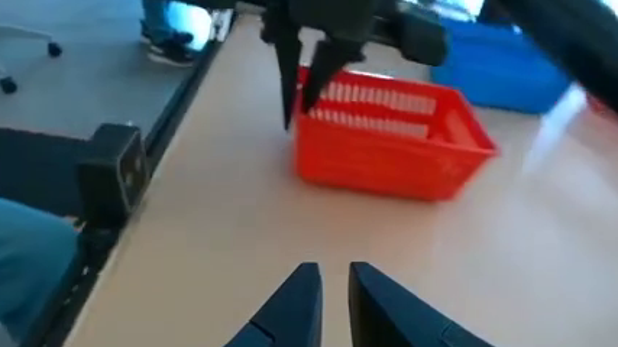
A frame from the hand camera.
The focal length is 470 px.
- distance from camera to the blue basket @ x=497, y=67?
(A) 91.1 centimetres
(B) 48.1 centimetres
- (B) 48.1 centimetres
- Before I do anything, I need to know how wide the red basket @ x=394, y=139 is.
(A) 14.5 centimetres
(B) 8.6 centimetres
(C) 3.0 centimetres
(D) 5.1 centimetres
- (A) 14.5 centimetres
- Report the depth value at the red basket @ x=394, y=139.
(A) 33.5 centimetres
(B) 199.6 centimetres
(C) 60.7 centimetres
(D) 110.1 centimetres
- (A) 33.5 centimetres
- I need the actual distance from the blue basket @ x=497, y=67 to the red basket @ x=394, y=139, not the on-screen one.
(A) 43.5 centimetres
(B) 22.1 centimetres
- (B) 22.1 centimetres
